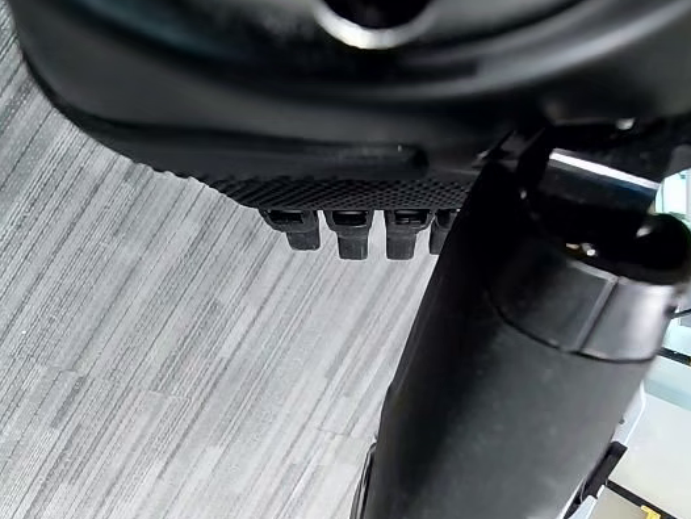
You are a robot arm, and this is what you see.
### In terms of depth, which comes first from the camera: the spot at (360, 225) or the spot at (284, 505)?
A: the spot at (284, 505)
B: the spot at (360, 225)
B

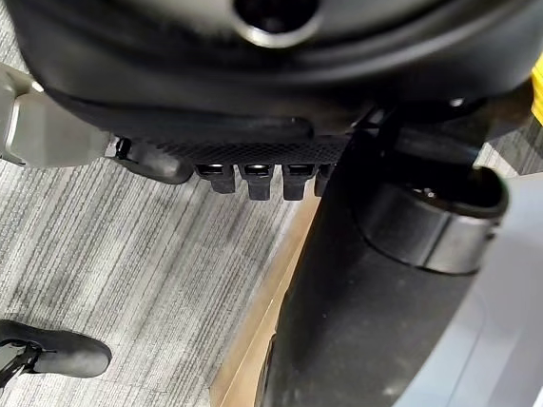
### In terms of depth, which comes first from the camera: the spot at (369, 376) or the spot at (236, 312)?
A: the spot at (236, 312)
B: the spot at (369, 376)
B

